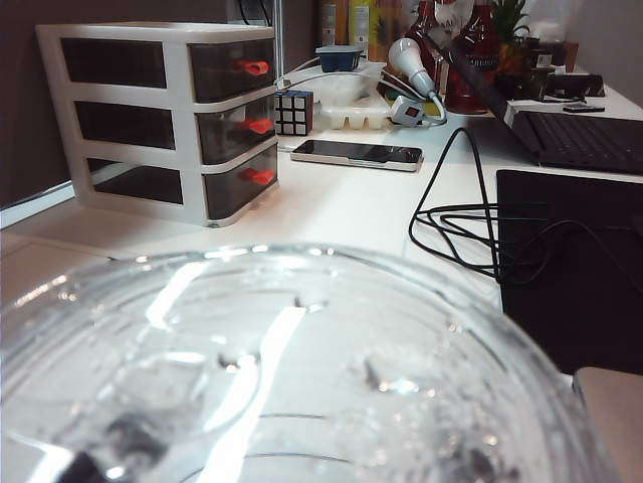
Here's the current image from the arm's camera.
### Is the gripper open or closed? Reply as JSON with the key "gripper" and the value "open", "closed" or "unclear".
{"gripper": "unclear"}

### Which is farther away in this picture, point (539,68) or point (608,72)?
point (608,72)

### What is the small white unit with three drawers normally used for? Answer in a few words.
storing small items

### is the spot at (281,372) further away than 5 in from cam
yes

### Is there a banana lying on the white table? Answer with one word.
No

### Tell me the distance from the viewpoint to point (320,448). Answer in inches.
7.9

